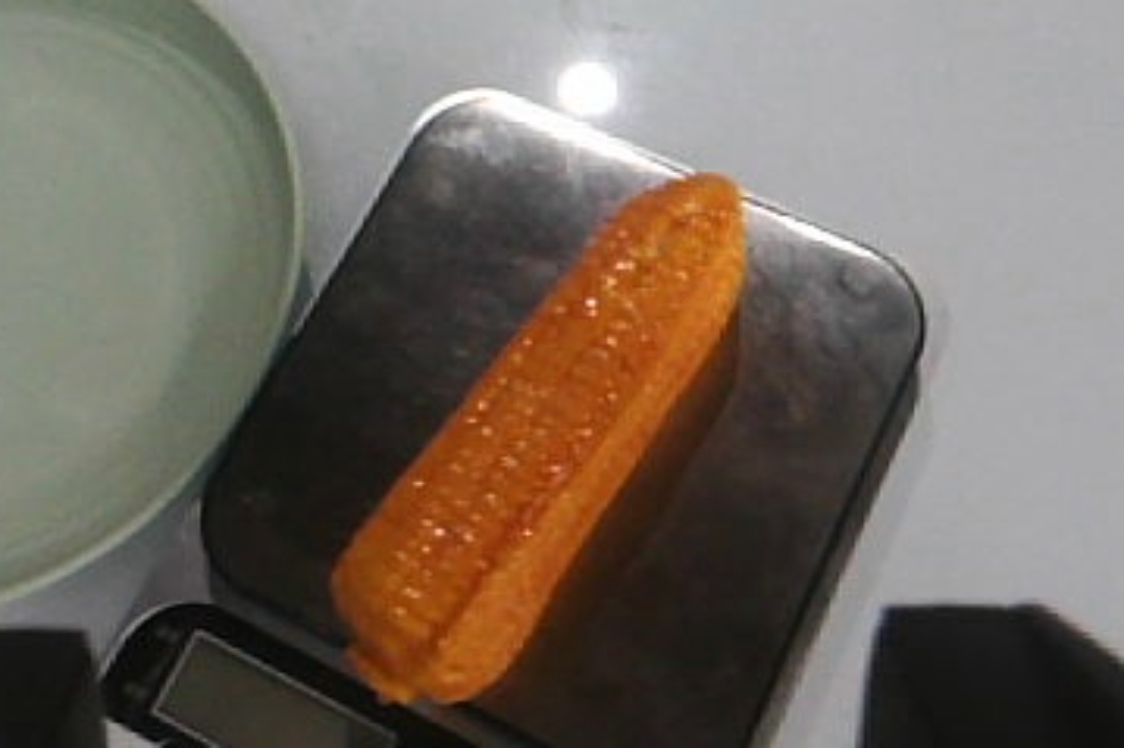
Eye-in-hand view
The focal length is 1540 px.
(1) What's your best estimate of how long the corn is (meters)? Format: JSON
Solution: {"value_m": 0.136}
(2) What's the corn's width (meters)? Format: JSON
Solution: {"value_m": 0.039}
